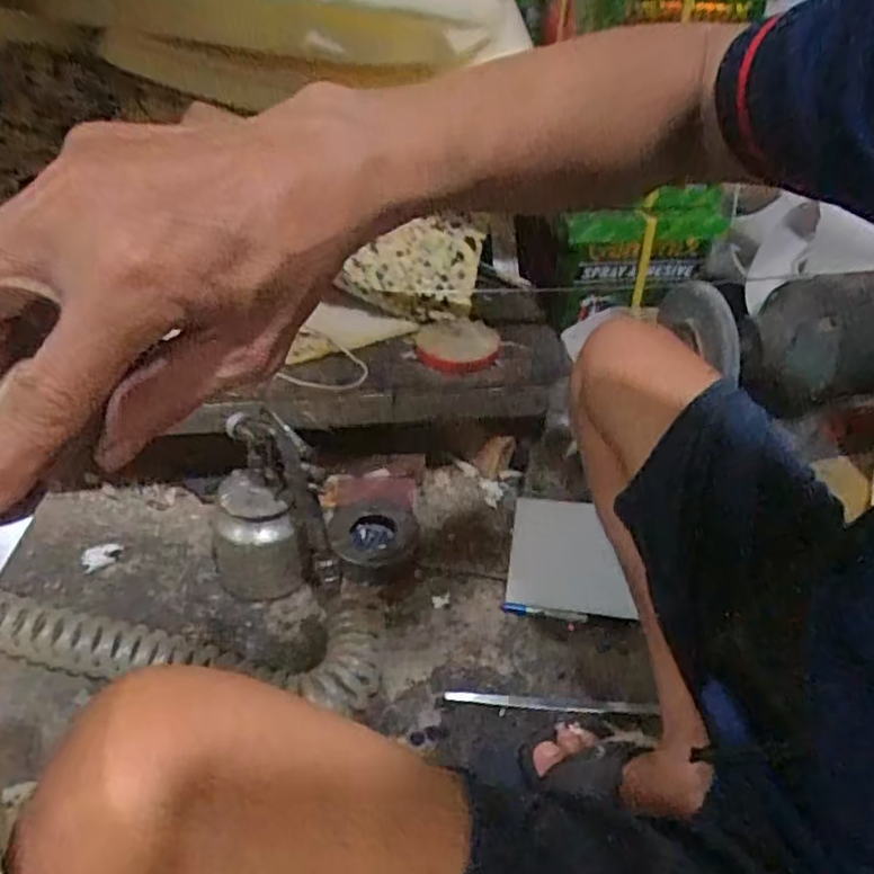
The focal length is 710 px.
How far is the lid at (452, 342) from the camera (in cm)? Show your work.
Endpoints: (415, 353), (501, 341)
Actual size: about 10.6 cm
Size in the image = sqrt((501 - 415)^2 + (353 - 341)^2) = 87 px
Distance from the camera = focal length * actual size / size in the image = 710 * 10.6 / 87 = 86.5 cm
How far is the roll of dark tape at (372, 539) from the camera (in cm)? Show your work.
Endpoints: (328, 533), (418, 533)
Actual size: about 10.7 cm
Size in the image = 418 - 328 = 90 px
Distance from the camera = focal length * actual size / size in the image = 710 * 10.7 / 90 = 84.4 cm
